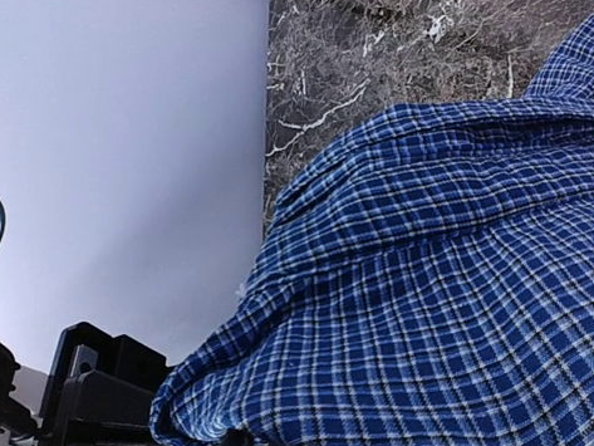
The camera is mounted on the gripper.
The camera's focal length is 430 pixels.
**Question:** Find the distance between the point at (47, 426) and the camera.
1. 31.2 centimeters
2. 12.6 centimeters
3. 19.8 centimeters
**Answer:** 2

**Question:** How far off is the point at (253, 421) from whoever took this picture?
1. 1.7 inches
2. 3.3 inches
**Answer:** 2

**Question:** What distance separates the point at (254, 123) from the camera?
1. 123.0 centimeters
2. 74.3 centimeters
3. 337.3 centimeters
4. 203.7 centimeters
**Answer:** 2

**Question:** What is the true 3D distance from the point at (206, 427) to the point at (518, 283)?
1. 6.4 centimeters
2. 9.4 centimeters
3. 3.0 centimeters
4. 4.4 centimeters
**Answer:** 2

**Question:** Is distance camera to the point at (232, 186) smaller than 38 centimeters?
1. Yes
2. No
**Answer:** 2

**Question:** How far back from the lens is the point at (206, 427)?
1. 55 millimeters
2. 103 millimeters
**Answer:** 2

